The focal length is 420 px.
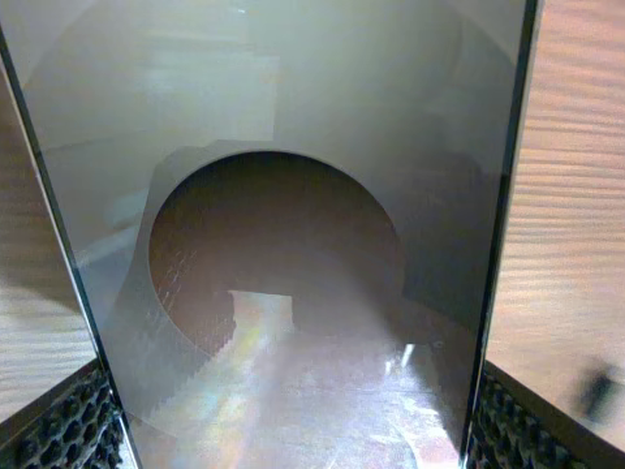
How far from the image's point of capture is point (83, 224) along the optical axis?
0.08 m

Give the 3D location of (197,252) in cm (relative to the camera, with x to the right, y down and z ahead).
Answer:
(-2.2, 0.3, 8.0)

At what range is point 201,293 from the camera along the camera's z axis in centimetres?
8.3

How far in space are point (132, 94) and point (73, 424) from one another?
0.06 metres

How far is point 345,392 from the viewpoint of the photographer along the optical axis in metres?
0.09

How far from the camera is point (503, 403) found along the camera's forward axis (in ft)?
0.25

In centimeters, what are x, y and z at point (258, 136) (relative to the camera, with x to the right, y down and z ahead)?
(-0.9, -1.7, 7.3)

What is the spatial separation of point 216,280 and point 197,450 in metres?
0.04

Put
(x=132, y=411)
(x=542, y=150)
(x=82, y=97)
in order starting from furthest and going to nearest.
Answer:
1. (x=542, y=150)
2. (x=132, y=411)
3. (x=82, y=97)

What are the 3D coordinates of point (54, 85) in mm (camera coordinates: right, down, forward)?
(-43, -25, 69)

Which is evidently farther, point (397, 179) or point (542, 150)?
point (542, 150)

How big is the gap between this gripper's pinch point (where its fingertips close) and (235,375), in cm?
1.5

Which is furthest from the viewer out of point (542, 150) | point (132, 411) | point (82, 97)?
point (542, 150)

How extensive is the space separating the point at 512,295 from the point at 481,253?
9.4cm

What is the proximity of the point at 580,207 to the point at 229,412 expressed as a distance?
0.453 ft

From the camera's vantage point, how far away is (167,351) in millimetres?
87

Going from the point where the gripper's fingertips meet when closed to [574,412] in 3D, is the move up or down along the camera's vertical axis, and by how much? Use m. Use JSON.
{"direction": "down", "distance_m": 0.060}

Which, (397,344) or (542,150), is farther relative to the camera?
(542,150)

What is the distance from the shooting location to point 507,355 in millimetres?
180

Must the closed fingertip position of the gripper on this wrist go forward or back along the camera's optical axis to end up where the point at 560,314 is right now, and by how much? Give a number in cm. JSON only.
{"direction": "forward", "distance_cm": 8.6}

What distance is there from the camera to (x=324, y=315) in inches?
3.36

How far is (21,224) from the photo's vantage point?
3.53 inches

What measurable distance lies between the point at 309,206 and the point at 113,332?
4.8 cm

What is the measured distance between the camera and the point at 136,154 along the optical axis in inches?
2.89

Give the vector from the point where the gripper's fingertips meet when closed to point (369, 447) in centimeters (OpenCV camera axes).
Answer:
(1.6, 1.5, 0.2)

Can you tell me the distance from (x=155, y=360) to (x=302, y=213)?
4.5 cm

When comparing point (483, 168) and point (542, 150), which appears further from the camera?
point (542, 150)
